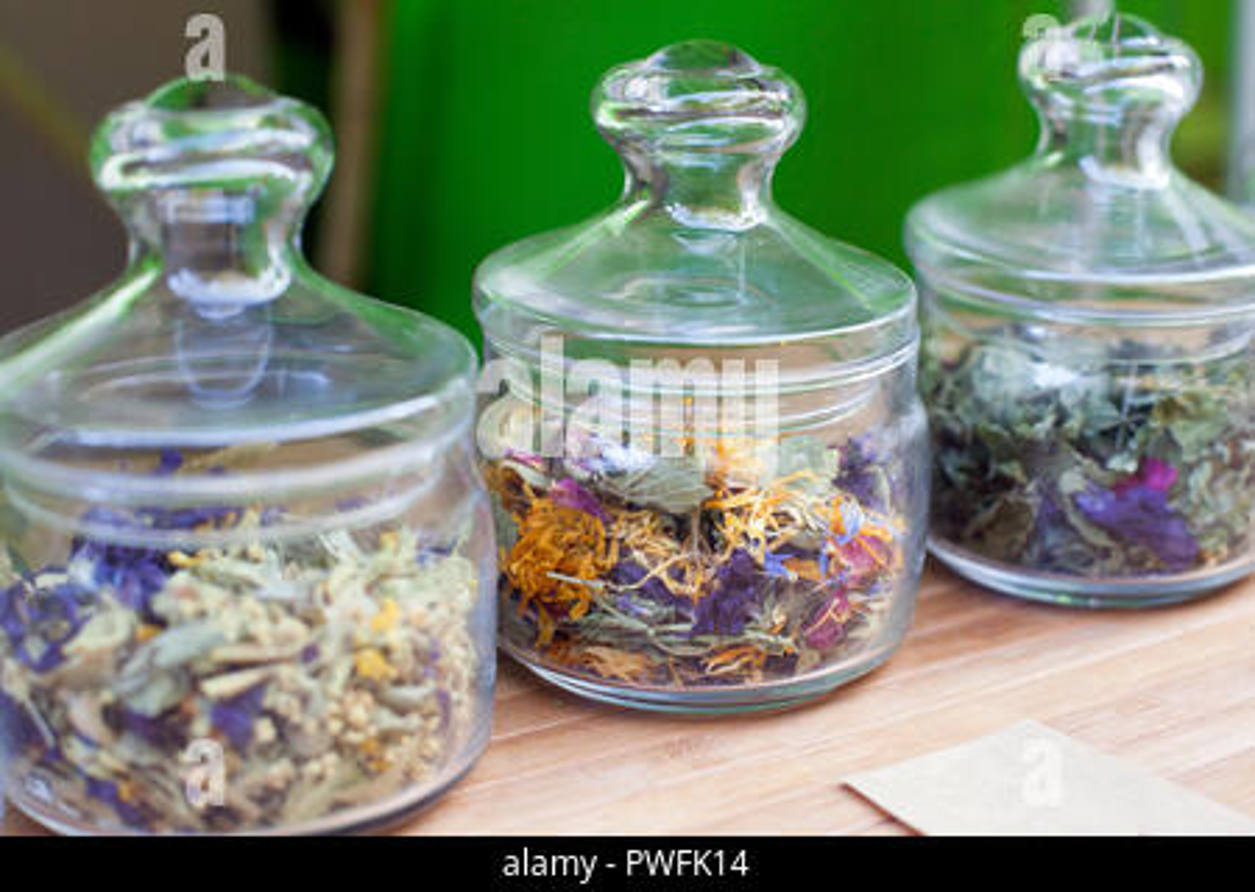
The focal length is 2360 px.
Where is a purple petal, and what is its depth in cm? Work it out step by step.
Position in the image: (1142, 522)
Endpoints: (1077, 494), (1197, 553)
Span in the image = sqrt((1197 - 1077)^2 + (553 - 494)^2) = 134 px
Actual span: about 3.2 cm
Distance = focal length * actual span / span in the image = 2360 * 3.2 / 134 = 56.4 cm
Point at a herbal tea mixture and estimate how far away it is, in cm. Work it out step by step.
Position in the image: (693, 556)
Endpoints: (503, 550), (899, 561)
Span in the image = sqrt((899 - 503)^2 + (561 - 550)^2) = 396 px
Actual span: about 8.5 cm
Distance = focal length * actual span / span in the image = 2360 * 8.5 / 396 = 50.7 cm
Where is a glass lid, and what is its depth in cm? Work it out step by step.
Position in the image: (695, 227)
Endpoints: (495, 255), (907, 277)
Span in the image = sqrt((907 - 495)^2 + (277 - 255)^2) = 413 px
Actual span: about 9.1 cm
Distance = focal length * actual span / span in the image = 2360 * 9.1 / 413 = 52.0 cm
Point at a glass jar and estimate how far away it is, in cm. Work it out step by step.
Position in the image: (698, 416)
Endpoints: (687, 43), (715, 706)
Span in the image = sqrt((715 - 687)^2 + (706 - 43)^2) = 664 px
Actual span: about 14.4 cm
Distance = focal length * actual span / span in the image = 2360 * 14.4 / 664 = 51.2 cm
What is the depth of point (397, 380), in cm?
46.9
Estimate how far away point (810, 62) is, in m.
0.691
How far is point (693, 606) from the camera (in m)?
0.499
